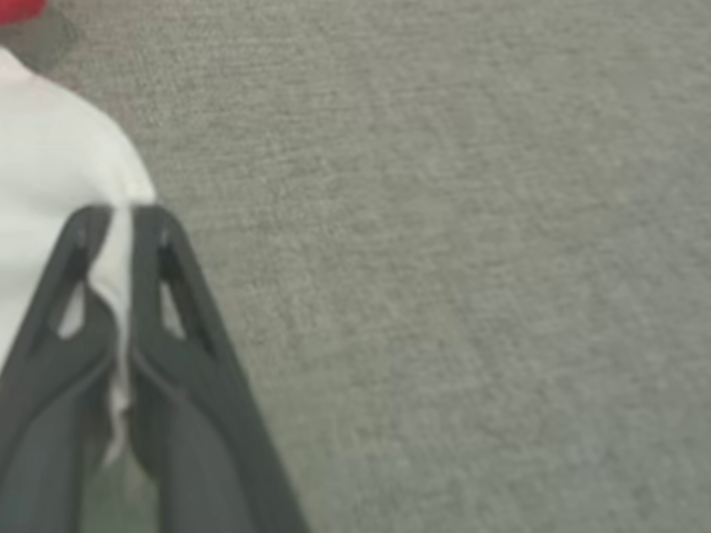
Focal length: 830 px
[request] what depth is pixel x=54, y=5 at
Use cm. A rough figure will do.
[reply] It's 15 cm away.
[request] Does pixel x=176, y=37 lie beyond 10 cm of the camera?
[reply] yes
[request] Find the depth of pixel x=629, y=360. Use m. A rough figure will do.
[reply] 0.15 m from the camera.
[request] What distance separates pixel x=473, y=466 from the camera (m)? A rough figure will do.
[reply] Depth: 0.13 m.
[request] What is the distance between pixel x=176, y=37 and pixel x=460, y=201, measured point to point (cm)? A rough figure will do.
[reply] I'd say 6 cm.
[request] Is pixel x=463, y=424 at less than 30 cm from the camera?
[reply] yes
